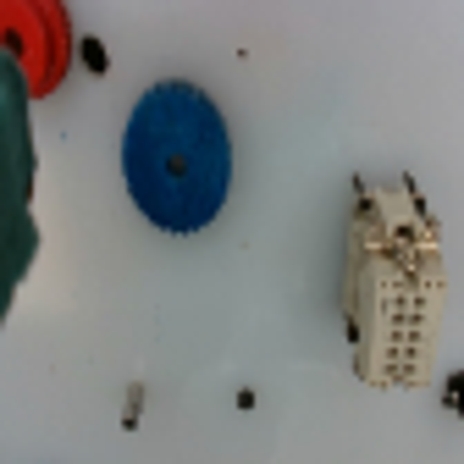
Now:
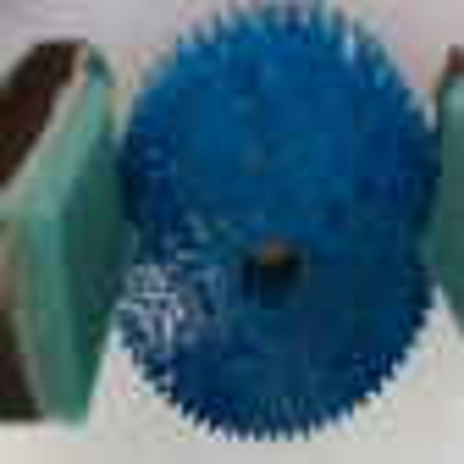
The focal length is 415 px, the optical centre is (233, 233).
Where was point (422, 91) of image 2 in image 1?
out of view
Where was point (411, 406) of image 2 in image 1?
out of view
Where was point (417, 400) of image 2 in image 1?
out of view
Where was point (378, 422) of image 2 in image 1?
out of view
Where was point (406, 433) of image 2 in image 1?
out of view
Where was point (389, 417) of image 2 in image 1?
out of view
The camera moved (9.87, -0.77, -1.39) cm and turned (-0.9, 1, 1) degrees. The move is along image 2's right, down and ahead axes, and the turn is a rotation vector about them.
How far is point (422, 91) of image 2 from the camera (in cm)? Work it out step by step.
In image 1: out of view, so can't triangulate
Estimated depth ≈ 25.5 cm
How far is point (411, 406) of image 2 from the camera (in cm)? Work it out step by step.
In image 1: out of view, so can't triangulate
Estimated depth ≈ 31.1 cm
